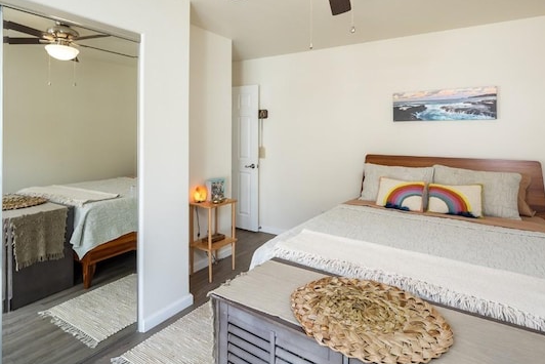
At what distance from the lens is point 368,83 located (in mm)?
3622

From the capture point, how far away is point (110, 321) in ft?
6.89

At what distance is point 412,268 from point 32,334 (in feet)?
6.71

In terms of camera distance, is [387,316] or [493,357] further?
[387,316]

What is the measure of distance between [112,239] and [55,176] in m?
0.55

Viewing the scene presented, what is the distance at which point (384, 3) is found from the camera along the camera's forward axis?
2548 millimetres

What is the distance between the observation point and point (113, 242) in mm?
2082

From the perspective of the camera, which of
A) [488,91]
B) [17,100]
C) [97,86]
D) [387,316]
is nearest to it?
[387,316]

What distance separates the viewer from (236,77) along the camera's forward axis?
4573 millimetres

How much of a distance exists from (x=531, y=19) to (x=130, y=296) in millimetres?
4030

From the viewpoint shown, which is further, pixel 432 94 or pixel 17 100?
pixel 432 94

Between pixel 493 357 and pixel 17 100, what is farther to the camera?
pixel 17 100

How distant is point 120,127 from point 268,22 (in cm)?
175

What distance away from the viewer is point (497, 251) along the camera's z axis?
1.79 m

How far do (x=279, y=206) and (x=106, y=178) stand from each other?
8.72 feet

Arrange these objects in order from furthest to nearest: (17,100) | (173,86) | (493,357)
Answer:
(173,86)
(17,100)
(493,357)

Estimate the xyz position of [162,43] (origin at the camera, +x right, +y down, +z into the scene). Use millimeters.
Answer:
(-776, -972, 2198)

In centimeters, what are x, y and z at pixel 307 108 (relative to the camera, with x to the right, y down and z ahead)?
(45, -95, 406)

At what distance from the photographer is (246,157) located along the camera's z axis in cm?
452

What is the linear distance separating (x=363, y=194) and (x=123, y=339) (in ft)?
8.00

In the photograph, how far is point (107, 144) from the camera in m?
2.02

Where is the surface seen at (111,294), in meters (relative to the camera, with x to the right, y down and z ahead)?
(-1.09, 0.76, 2.09)

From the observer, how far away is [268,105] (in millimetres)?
4348
